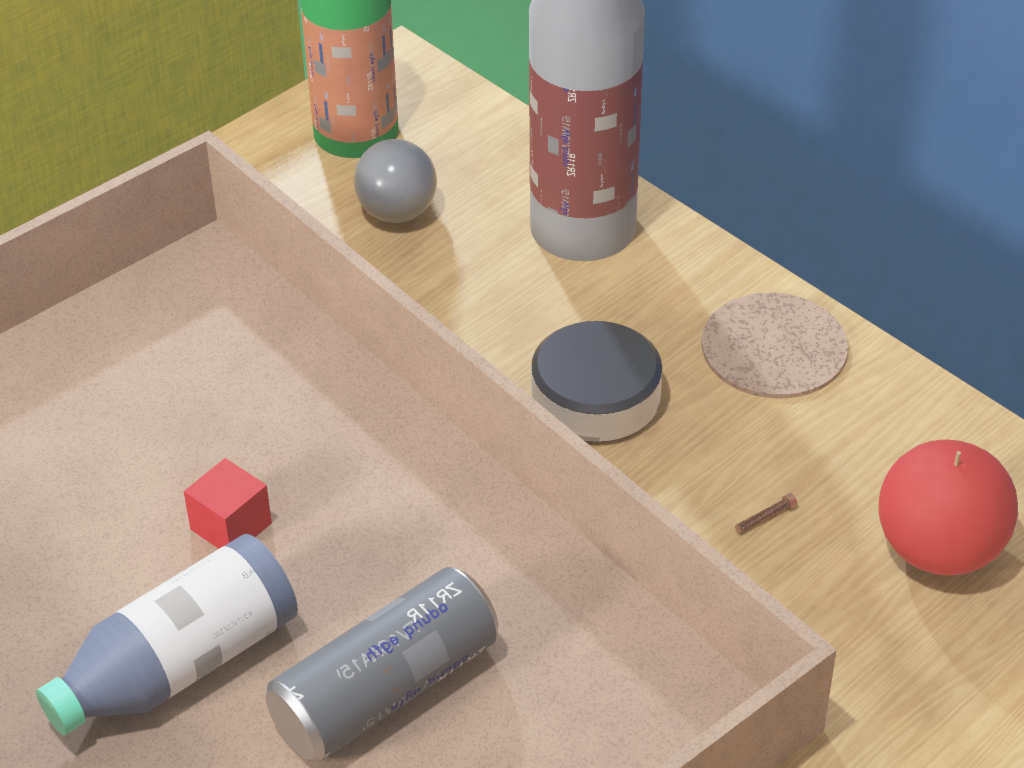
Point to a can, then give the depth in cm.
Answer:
(598, 379), 138.7 cm

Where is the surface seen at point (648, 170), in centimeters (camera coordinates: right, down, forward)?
(12.5, -19.6, 198.5)

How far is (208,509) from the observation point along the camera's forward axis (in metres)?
1.310

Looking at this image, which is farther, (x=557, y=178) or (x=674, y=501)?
(x=557, y=178)

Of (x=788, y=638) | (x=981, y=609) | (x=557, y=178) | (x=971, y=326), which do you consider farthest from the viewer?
(x=971, y=326)

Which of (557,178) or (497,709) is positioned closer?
(497,709)

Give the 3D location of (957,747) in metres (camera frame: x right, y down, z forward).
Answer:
(0.253, 0.207, 1.227)

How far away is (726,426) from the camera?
1.405m

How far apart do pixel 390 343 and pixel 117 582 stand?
243mm

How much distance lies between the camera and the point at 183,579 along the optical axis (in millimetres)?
1243

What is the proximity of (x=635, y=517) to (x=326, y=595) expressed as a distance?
19.4 cm

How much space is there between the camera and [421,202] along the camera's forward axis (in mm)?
1521

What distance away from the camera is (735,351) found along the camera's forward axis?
144.8 centimetres

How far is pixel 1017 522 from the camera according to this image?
1.345 metres

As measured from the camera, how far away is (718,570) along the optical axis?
1.226 m

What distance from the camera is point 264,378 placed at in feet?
4.713

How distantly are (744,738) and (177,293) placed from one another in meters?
0.548

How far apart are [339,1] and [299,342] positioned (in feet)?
0.798
